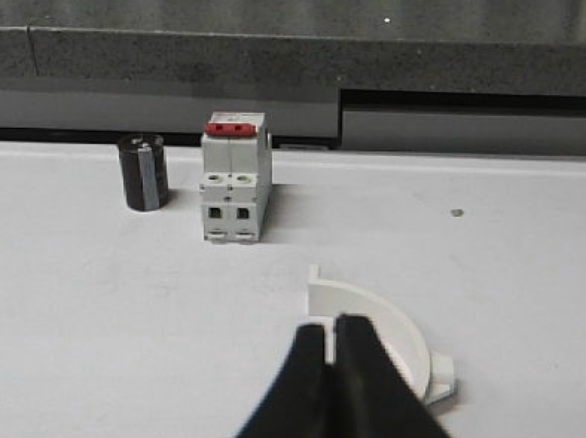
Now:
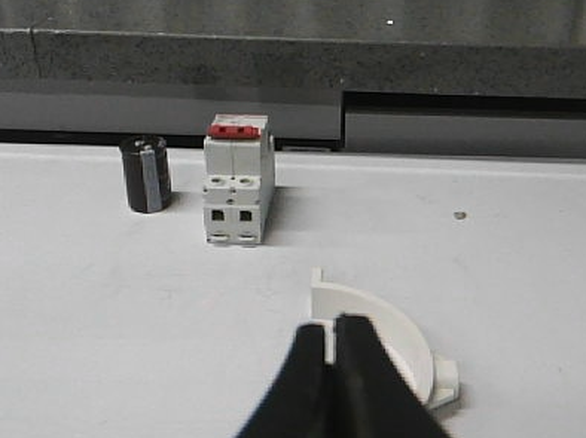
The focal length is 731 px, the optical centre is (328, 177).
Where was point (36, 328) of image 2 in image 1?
[34, 326]
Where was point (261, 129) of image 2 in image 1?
[258, 127]
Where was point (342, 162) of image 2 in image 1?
[340, 160]
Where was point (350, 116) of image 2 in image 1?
[347, 114]
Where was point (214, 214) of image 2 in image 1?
[212, 212]
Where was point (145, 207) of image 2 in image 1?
[142, 204]
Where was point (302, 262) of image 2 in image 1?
[299, 259]
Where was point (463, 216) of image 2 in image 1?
[460, 213]
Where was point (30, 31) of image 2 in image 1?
[27, 29]
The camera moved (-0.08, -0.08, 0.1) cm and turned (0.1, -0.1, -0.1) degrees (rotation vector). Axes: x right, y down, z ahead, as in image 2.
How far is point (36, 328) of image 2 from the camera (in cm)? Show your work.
Same point in image 1: (34, 326)
Lens distortion: small
With the camera's turn undone = (34, 326) rotated by (-0.1, 0.1, 0.1) degrees = (35, 327)
Shift in x = 35 − 36 = -1 px, too small to triangulate
Depth ≈ 39.4 cm
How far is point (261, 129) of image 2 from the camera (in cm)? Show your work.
Same point in image 1: (258, 127)
Lens distortion: small
With the camera's turn undone = (258, 127) rotated by (-0.1, 0.1, 0.1) degrees = (259, 128)
Shift in x = 259 − 261 = -2 px, too small to triangulate
Depth ≈ 45.5 cm
